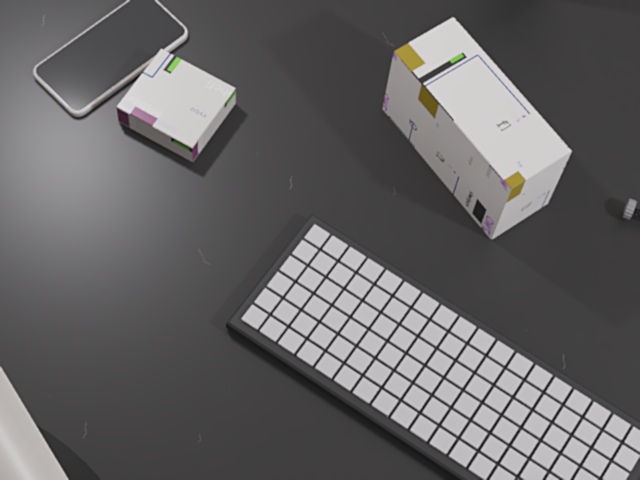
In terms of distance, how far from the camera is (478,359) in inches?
45.54

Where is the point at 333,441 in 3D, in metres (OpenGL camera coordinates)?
(0.011, -0.168, -1.134)

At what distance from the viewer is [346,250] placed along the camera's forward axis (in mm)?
1197

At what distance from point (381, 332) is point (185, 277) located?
0.179 m

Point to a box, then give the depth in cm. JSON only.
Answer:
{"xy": [473, 127], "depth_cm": 116.3}

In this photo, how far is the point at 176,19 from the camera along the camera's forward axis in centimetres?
130.1

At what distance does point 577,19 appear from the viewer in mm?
1340

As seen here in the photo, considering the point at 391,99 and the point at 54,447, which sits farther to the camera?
the point at 391,99

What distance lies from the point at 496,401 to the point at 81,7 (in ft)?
1.794

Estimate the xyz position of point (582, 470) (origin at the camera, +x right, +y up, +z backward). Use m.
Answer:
(0.216, -0.189, -1.119)

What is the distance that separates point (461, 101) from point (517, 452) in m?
0.302

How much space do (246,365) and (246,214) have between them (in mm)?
144

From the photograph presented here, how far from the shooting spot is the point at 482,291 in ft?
3.949

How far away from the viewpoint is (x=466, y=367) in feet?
3.793

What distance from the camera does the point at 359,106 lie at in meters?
1.280

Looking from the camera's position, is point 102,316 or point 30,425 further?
point 102,316

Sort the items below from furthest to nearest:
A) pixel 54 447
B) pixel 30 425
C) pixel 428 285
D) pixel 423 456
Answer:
pixel 428 285 > pixel 423 456 > pixel 54 447 > pixel 30 425

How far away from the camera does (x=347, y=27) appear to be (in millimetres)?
1319
